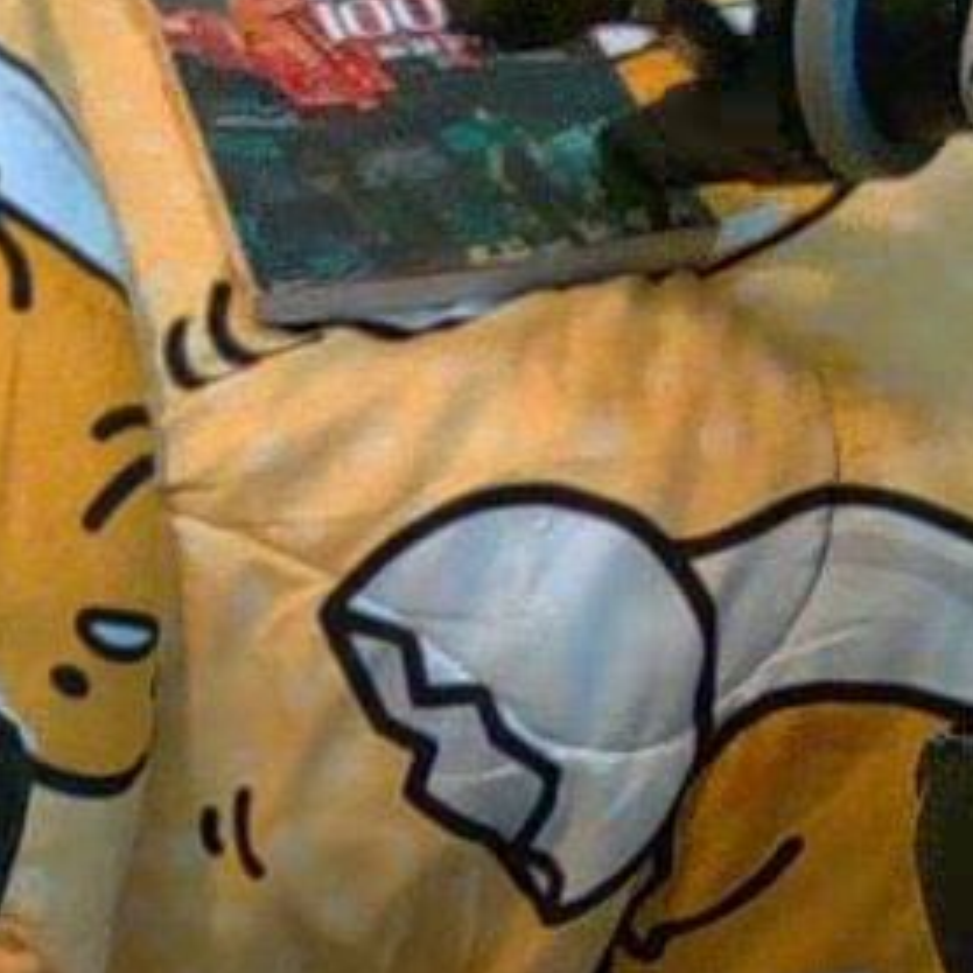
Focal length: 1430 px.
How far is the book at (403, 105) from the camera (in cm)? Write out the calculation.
Actual size ≈ 14.1 cm
Opposite edges: (199, 143), (612, 68)
Apparent size = √((612 - 199)² + (143 - 68)²) = 420 px
Distance from the camera = focal length · actual size / apparent size = 1430 · 14.1 / 420 = 48.0 cm
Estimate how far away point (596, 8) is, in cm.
37.4
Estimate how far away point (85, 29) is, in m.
0.497
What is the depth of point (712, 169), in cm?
38.7
